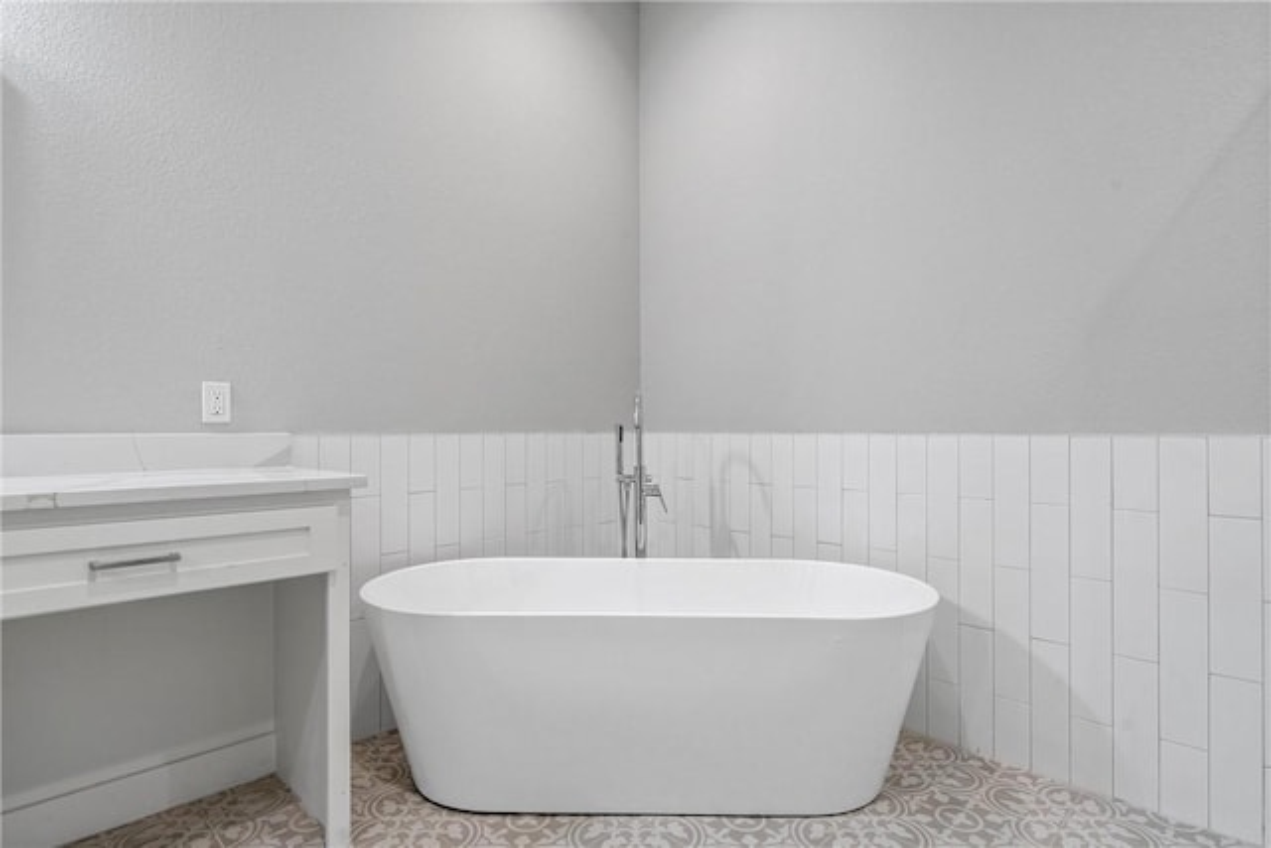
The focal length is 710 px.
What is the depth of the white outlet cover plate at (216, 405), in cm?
182.3
